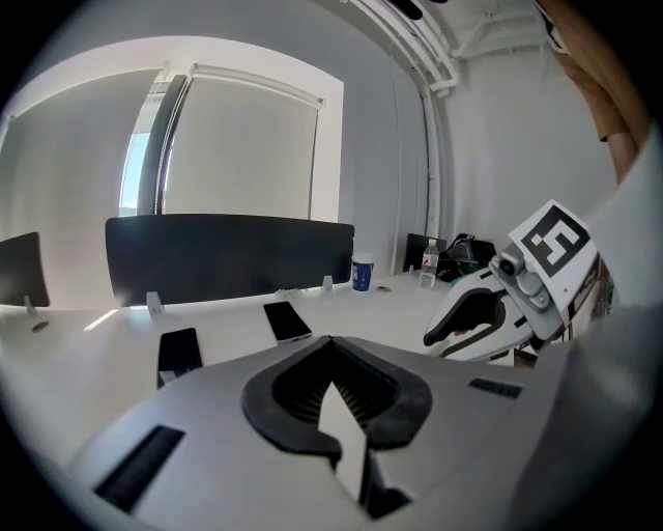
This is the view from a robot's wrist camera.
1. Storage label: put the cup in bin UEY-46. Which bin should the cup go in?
Bin UEY-46
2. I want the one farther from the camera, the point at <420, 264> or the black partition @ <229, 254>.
the point at <420, 264>
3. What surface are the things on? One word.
Table
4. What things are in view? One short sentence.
There are two dark phone-like slabs, a blue cup, a bottle, a black bag, dark partitions and a gripper with a square marker on a white table.
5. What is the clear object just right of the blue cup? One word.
Bottle
